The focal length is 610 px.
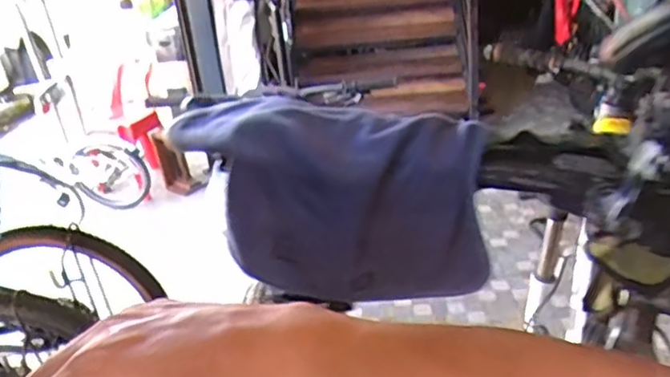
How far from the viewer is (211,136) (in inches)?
18.81

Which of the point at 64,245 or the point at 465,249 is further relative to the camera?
the point at 64,245

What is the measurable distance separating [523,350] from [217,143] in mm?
270

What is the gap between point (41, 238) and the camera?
1.756 metres

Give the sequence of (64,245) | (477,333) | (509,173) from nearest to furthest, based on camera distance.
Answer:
1. (477,333)
2. (509,173)
3. (64,245)

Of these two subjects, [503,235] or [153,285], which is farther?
[503,235]

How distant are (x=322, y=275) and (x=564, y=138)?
0.722 feet

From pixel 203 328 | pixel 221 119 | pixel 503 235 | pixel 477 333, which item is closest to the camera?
pixel 203 328

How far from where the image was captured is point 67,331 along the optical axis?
1661 millimetres

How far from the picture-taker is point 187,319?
28.4 centimetres

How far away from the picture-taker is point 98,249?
1.845 m

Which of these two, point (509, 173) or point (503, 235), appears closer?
point (509, 173)

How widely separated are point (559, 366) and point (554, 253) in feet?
2.863

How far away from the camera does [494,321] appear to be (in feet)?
8.181

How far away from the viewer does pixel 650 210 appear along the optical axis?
1.399 ft

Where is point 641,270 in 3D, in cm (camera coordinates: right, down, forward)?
(24.2, 6.5, 48.3)

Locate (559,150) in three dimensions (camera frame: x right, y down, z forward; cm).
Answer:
(16.8, -2.9, 45.8)

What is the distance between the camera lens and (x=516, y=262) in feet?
8.921

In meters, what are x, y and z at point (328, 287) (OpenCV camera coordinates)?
(-0.006, 0.083, 0.514)

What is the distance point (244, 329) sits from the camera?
0.908 ft

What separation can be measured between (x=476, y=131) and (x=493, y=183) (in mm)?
41

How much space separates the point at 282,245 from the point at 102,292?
61.43 inches

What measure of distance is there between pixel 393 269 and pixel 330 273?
0.053 m
